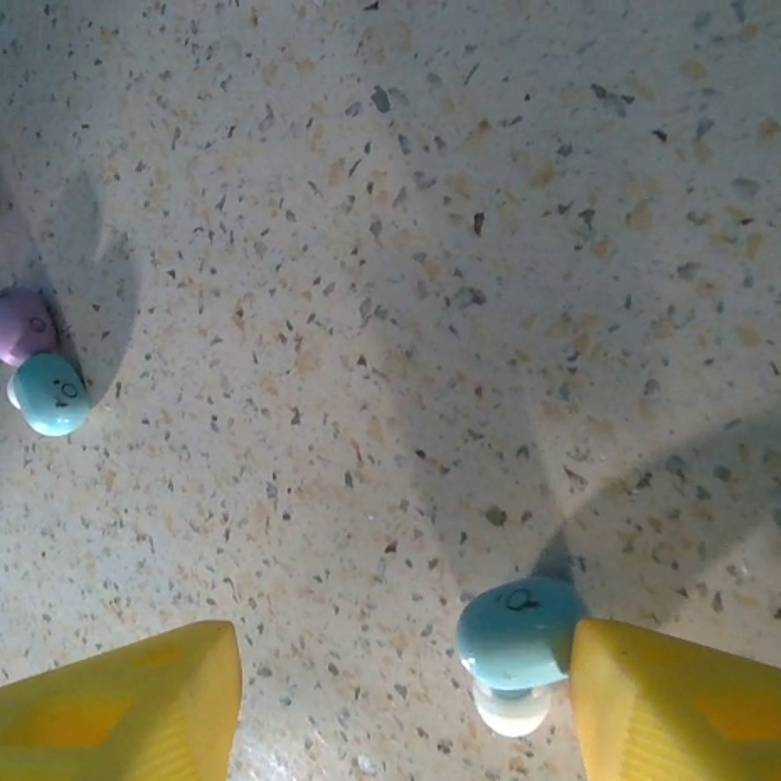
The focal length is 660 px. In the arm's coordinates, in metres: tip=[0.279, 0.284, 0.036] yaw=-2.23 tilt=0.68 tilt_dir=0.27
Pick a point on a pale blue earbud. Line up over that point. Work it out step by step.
Pale blue earbud: pixel (522, 632)
Going straight down, the gripper lands at: (448, 624)
Gap right in the picture ≈ 0.012 m
Gap up in the picture ≈ 0.002 m
Picture right, in the arm's axes = (cos(yaw), sin(yaw)) = (cos(-2.23), sin(-2.23)) = (-0.612, -0.790)
Picture up, in the arm's axes = (-sin(yaw), cos(yaw)) = (0.790, -0.612)
Move = gap right * picture right + gap up * picture up = 0.012 * (-0.612, -0.790) + 0.002 * (0.790, -0.612) = (-0.006, -0.011) m
Target = tip + move = (0.279, 0.284) + (-0.006, -0.011) = (0.273, 0.273) m
Length of the move = sqrt((-0.006)^2 + (-0.011)^2) = 0.013 m
Lined up already (within 0.02 m)? 0.013 < 0.02, so yes
